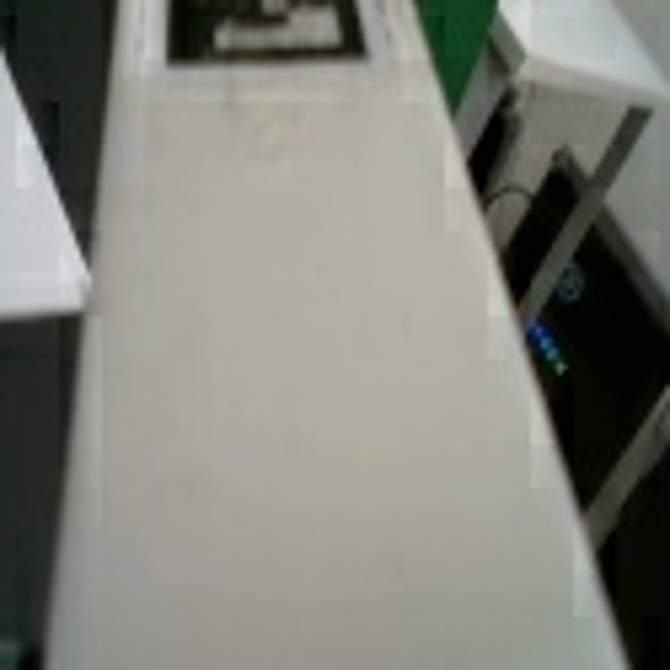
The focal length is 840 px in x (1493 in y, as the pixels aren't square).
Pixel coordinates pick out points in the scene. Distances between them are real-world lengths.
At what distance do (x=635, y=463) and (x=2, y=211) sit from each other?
2628 mm

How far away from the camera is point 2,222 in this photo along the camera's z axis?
249 millimetres

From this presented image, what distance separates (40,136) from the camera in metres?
0.284

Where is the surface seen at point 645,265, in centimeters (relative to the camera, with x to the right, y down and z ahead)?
(90.6, -11.8, 261.4)

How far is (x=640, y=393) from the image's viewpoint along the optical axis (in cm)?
259.8

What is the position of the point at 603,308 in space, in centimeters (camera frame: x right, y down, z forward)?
(78.4, -4.7, 261.1)

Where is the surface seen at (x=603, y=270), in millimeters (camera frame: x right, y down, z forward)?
(780, -109, 2595)

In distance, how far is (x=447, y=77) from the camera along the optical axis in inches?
32.94

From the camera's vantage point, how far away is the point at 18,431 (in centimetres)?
21.8

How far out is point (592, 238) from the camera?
2598mm

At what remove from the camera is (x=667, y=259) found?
272.0 centimetres

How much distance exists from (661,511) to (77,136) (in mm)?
2547

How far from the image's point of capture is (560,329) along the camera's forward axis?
8.749ft

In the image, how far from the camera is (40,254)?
0.837ft

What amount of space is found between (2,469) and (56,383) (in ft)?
0.096

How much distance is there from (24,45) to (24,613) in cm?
15.0

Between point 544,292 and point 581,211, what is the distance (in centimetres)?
16.6
